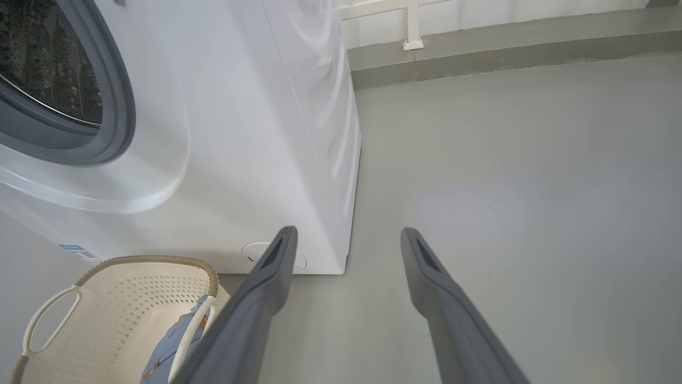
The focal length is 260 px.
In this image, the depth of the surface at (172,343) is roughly 14 in.
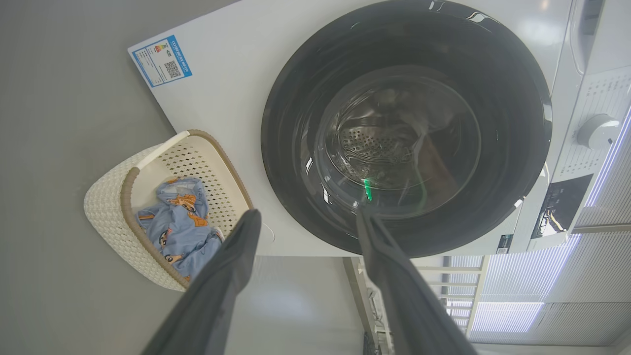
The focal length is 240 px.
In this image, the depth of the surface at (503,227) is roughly 19 in.
